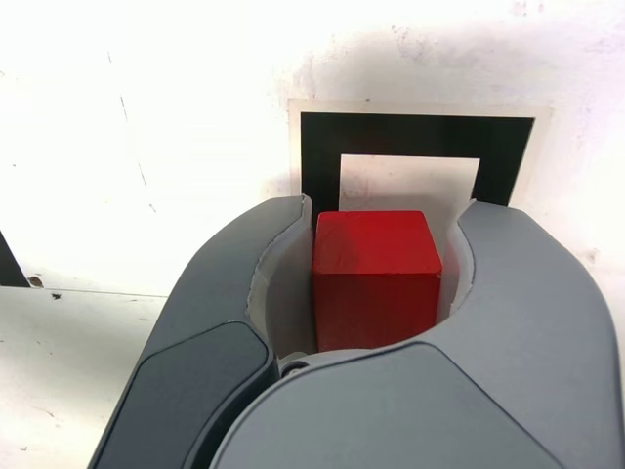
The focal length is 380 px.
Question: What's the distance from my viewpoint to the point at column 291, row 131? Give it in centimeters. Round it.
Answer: ~17 centimeters.

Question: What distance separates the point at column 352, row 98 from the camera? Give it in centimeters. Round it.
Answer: ~16 centimeters.

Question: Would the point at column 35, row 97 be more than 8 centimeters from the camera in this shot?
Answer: Yes.

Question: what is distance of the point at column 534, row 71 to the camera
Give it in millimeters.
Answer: ~147 millimeters.

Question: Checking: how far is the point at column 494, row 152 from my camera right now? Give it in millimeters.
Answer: ~166 millimeters.

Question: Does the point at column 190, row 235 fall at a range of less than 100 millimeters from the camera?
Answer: No.

